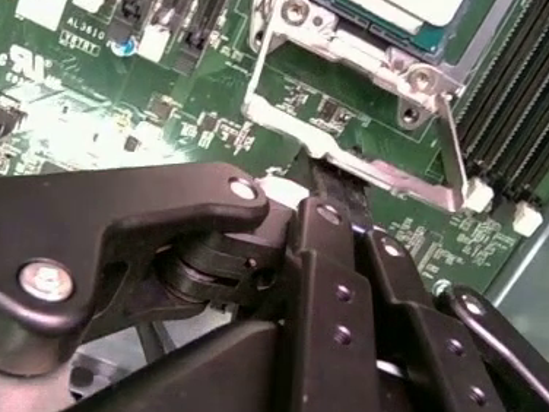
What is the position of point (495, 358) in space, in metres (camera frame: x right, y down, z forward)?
(0.042, 0.029, 0.108)

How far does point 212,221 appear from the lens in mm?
105

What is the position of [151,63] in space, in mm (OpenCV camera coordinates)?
(-40, -46, 189)

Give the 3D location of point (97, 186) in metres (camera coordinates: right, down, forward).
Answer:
(-0.028, -0.003, 0.093)

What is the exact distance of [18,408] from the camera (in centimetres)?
6.6

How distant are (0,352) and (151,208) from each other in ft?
0.113

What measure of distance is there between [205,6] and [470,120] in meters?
0.095

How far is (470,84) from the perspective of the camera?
0.195 m

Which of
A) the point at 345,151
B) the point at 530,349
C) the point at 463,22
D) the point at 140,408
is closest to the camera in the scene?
the point at 140,408

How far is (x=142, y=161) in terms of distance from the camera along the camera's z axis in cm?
20.0

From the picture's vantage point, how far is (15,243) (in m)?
0.073

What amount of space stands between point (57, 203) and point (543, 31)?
169mm

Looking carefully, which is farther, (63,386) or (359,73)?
(359,73)

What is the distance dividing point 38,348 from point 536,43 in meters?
0.182

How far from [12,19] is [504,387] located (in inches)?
6.79

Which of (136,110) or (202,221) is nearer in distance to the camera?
(202,221)

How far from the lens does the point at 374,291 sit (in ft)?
0.368

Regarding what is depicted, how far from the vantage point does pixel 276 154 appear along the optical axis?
0.659ft

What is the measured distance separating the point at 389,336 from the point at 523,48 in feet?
0.427

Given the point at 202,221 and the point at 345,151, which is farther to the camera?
the point at 345,151

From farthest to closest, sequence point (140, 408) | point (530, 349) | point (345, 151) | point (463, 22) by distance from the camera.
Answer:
point (463, 22) → point (345, 151) → point (530, 349) → point (140, 408)

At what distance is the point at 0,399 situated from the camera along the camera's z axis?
6.6 centimetres

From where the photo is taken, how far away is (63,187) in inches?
3.46
